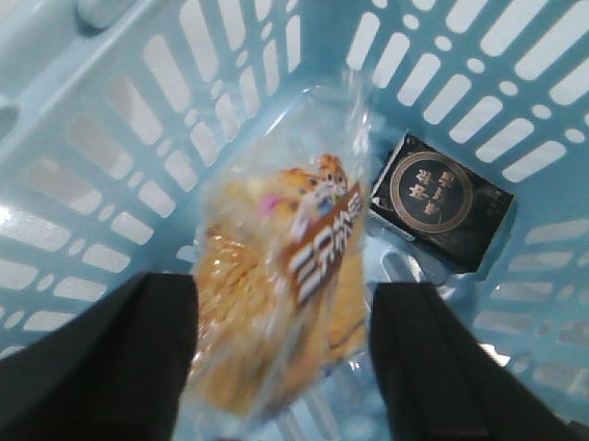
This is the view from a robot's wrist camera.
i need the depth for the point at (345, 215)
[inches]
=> The point at (345, 215) sits about 7.9 inches away.
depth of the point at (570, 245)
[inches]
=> About 9.3 inches.
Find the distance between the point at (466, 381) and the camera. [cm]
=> Estimated at 8.2 centimeters.
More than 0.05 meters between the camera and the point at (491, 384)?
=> yes
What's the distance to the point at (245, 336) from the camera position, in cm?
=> Looks like 18.3 centimeters.
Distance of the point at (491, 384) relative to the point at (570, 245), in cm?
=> roughly 18.2 centimeters
